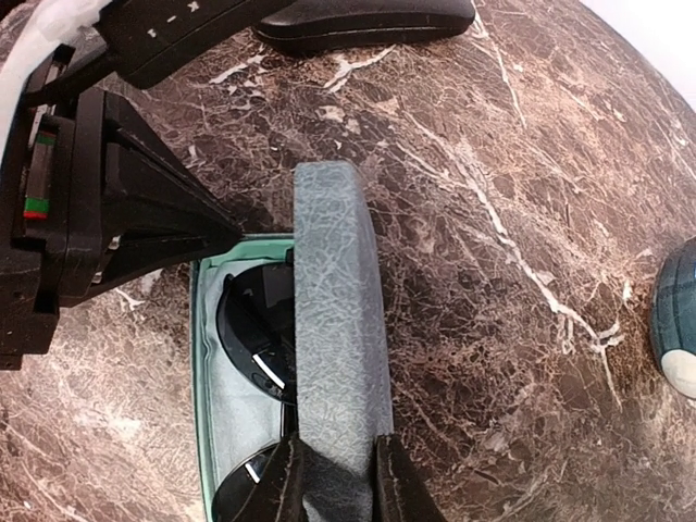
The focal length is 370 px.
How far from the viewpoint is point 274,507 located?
6.1 centimetres

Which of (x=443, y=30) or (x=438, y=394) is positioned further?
(x=443, y=30)

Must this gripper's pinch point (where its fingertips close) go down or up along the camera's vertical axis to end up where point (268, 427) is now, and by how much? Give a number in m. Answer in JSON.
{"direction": "down", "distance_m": 0.022}

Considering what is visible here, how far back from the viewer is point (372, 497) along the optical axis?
81 mm

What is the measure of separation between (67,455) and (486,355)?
22.3cm

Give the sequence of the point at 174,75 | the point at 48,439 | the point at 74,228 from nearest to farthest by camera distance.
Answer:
the point at 74,228, the point at 48,439, the point at 174,75

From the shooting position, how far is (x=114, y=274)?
0.389 feet

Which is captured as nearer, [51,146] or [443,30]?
[51,146]

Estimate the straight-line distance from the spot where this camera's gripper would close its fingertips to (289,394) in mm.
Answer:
64

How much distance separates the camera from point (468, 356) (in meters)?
0.176

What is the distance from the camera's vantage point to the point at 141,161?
101mm

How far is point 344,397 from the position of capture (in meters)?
0.087

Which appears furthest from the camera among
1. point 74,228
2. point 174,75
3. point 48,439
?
point 174,75

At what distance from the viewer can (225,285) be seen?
0.540 ft

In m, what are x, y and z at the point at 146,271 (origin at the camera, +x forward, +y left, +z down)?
(0.130, 0.073, 0.004)

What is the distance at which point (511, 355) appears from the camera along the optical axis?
178 millimetres

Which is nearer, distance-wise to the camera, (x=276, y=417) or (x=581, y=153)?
(x=276, y=417)

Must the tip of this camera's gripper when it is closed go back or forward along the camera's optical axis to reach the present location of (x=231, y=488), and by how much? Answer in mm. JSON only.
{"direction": "forward", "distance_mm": 48}

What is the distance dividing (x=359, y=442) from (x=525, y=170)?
0.655 ft

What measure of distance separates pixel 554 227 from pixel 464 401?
0.119m

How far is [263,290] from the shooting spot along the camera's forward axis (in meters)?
0.163

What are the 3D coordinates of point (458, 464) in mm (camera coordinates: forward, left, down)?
(160, -60, 101)

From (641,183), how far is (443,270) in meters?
0.206

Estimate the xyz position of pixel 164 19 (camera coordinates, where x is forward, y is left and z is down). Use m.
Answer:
(0.058, 0.034, -0.048)

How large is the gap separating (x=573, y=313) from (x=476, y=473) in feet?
0.351

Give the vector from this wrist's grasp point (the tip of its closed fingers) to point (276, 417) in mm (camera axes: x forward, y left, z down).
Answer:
(61, 27, 17)

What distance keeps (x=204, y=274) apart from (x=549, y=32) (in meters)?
0.357
